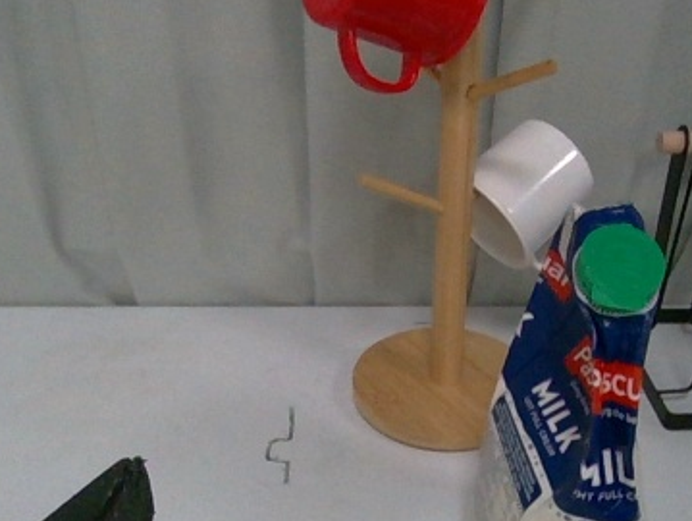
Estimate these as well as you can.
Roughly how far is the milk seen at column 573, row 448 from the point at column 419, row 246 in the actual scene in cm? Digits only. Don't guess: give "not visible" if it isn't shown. 30.7
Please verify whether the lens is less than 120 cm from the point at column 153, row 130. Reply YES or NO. YES.
